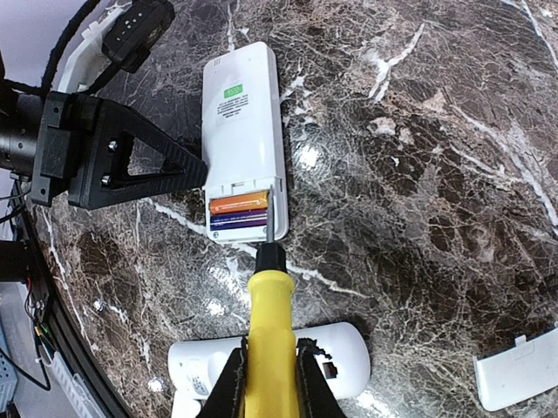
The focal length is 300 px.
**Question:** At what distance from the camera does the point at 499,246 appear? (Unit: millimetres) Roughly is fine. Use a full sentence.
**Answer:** Relative to the camera, the point at 499,246 sits at a depth of 126 millimeters.

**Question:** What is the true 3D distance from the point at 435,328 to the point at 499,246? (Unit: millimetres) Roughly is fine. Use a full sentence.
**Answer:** The estimated distance from the point at 499,246 to the point at 435,328 is 56 millimeters.

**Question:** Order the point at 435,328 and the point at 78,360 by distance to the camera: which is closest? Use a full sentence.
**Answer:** Between the point at 435,328 and the point at 78,360, the lens is nearest to the point at 435,328.

